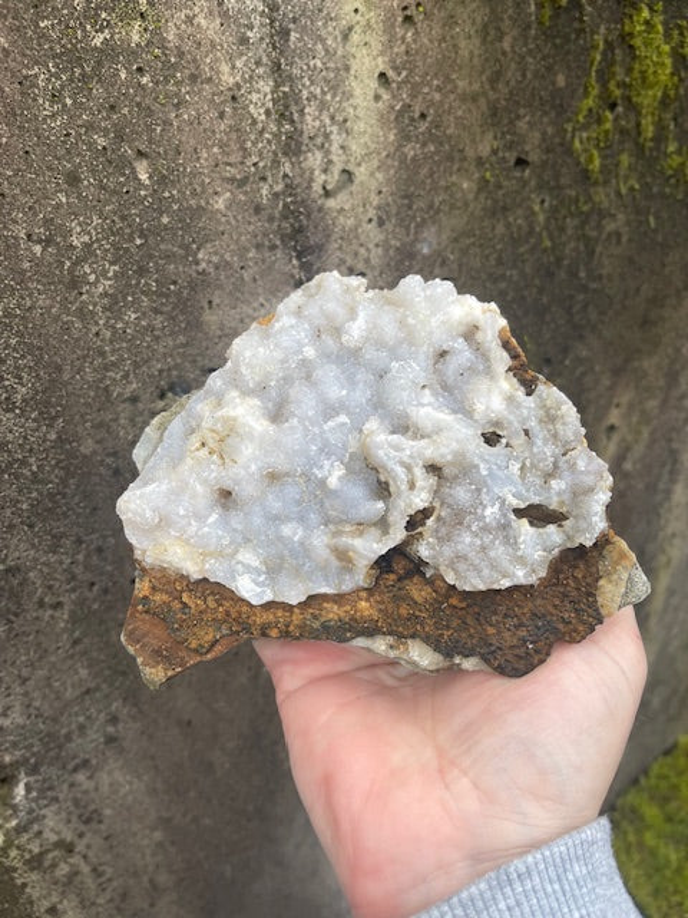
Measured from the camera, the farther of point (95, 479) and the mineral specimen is point (95, 479).
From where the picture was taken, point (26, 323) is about 0.347 m away.
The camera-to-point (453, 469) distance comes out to 0.317 m.
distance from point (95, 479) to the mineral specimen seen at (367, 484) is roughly 0.098 m
